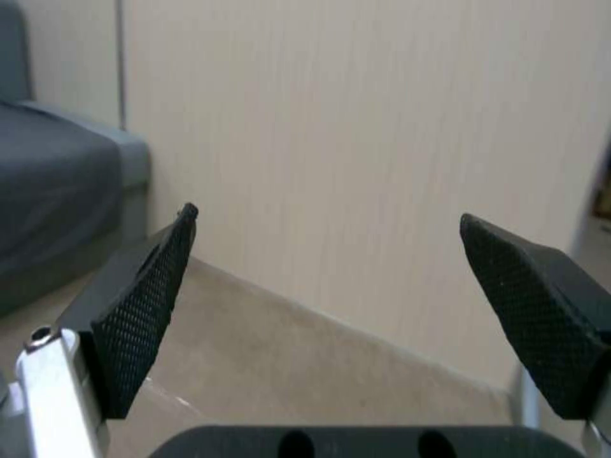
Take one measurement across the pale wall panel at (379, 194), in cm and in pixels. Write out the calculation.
Actual size ≈ 121.9 cm
Edges: (155, 194), (589, 194)
Size in the image = 589 - 155 = 434 px
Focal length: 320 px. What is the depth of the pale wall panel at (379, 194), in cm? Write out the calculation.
Distance from the camera = focal length × actual size / size in the image = 320 × 121.9 / 434 = 89.9 cm
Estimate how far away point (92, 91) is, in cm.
108.2
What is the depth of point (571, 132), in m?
0.680
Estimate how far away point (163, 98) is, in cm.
99.7
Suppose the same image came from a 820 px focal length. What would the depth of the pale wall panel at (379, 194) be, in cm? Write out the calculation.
Distance from the camera = focal length × actual size / size in the image = 820 × 121.9 / 434 = 230.3 cm
